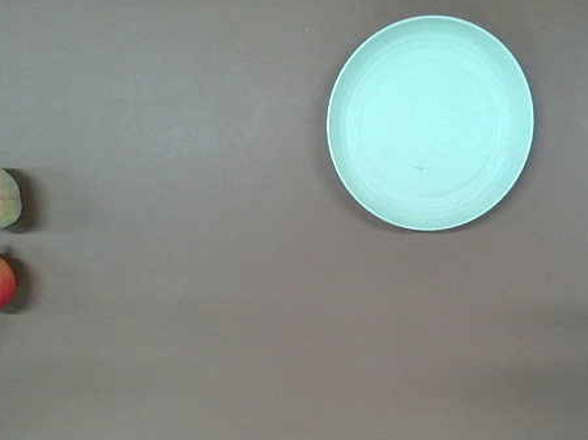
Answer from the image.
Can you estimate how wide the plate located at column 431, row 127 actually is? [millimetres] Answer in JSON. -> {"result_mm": 228}
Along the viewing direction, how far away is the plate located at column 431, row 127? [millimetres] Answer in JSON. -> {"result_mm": 571}
